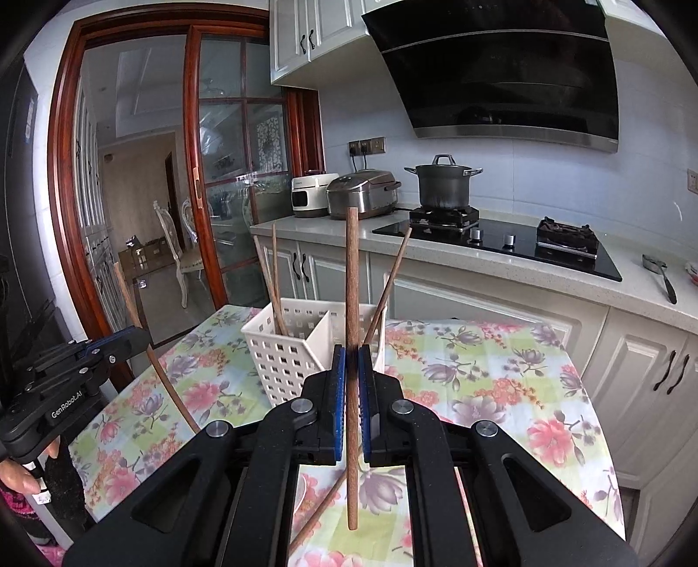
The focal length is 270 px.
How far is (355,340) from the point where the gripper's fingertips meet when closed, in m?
0.013

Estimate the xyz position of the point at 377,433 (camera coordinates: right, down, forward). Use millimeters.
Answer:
(8, 43, 71)

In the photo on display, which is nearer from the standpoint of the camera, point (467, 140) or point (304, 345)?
point (304, 345)

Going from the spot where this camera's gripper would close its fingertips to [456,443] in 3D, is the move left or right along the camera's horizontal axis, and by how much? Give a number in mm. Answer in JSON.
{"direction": "right", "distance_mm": 32}

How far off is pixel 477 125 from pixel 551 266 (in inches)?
27.00

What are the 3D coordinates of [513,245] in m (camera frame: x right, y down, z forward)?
(0.443, -0.117, 0.632)

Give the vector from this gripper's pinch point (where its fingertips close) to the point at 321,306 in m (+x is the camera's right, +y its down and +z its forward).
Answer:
(-0.037, -0.013, 0.203)

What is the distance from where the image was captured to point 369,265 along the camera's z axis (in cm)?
89.7

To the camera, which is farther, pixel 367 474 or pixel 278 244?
pixel 278 244

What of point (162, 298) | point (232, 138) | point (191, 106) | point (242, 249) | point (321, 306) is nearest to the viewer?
point (321, 306)

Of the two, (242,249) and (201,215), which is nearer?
(201,215)

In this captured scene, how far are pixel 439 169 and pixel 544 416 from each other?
0.783 metres

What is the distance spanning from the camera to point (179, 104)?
3140 millimetres

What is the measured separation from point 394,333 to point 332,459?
457mm

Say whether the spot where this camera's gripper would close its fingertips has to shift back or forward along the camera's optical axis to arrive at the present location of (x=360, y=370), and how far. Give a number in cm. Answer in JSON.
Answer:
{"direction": "back", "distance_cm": 2.5}

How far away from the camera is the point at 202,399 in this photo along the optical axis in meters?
0.365

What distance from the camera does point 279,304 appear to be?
0.340 meters

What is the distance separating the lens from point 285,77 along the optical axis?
3.672 feet

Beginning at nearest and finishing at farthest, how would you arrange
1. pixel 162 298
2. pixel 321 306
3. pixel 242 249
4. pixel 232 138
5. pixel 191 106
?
pixel 321 306, pixel 191 106, pixel 232 138, pixel 242 249, pixel 162 298

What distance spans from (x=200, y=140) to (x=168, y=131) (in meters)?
3.999

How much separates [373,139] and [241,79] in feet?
2.987

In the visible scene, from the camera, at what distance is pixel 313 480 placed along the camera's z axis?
246 millimetres

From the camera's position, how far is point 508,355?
0.408 m

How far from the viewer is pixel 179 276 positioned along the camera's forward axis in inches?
89.14

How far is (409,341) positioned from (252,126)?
5.033ft

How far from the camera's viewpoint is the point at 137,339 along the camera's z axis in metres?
0.152

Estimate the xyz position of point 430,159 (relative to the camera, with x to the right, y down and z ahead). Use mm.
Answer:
(385, -623, 1158)
